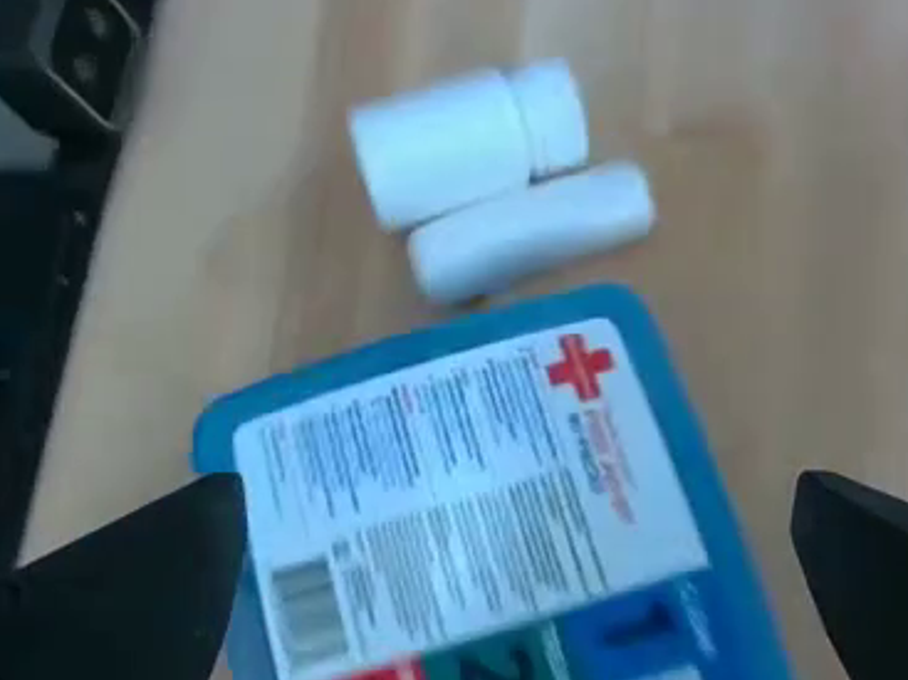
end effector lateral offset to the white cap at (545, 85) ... Right 1.3 cm.
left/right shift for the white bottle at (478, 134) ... Left 0.7 cm.
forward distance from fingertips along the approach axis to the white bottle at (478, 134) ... 15.7 cm.
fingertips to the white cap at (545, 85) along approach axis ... 16.8 cm.
